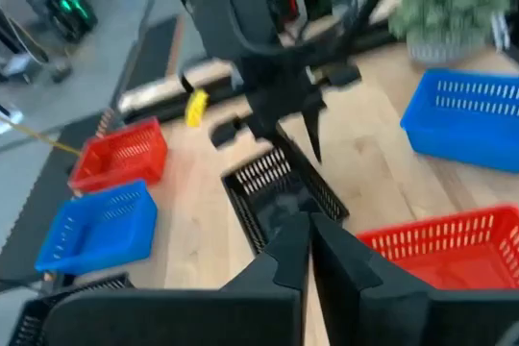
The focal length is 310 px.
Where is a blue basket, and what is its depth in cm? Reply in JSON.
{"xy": [481, 119], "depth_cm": 41.5}
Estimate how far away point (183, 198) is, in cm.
50.2
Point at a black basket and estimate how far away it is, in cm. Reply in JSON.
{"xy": [276, 187], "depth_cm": 45.6}
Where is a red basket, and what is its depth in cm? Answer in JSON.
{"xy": [122, 159], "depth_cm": 60.3}
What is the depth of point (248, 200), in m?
0.451
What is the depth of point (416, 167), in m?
0.406
